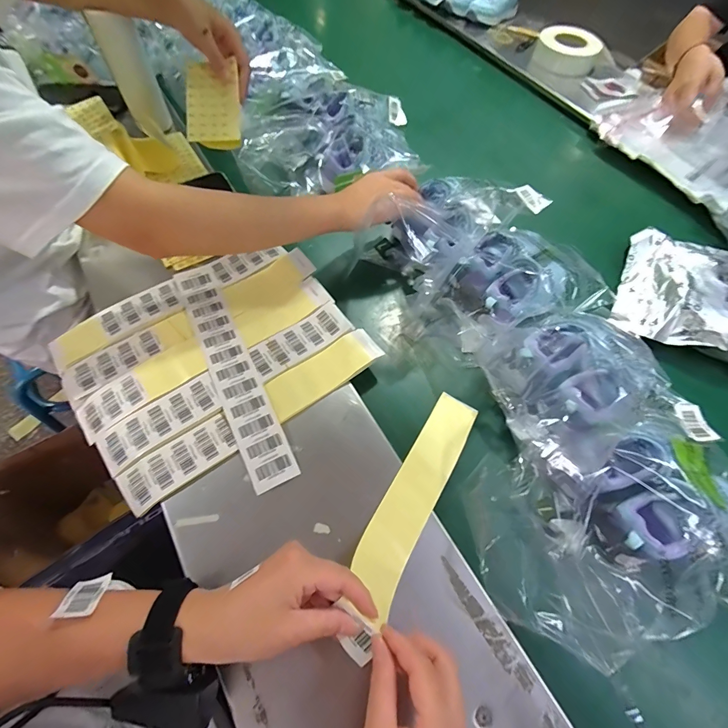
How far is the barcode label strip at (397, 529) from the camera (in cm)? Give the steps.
Edge pixels: (455, 398), (344, 651)
True size ≈ 28.8 cm
Apparent size = √((455 − 344)² + (651 − 398)²) = 276 px
Focal length ≈ 360 px
Distance = focal length × true size / apparent size = 360 × 28.8 / 276 = 37.6 cm
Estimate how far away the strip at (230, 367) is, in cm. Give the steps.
Edge pixels: (193, 270), (278, 485)
True size ≈ 28.7 cm
Apparent size = √((278 − 193)² + (485 − 270)²) = 231 px
Distance = focal length × true size / apparent size = 360 × 28.7 / 231 = 44.7 cm
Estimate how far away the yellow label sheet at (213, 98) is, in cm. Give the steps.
Edge pixels: (230, 58), (230, 150)
True size ≈ 13.1 cm
Apparent size = 150 − 58 = 92 px
Distance = focal length × true size / apparent size = 360 × 13.1 / 92 = 51.3 cm
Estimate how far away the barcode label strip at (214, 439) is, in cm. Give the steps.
Edge pixels: (124, 498), (371, 339)
True size ≈ 35.0 cm
Apparent size = √((371 − 124)² + (498 − 339)²) = 294 px
Distance = focal length × true size / apparent size = 360 × 35.0 / 294 = 42.9 cm
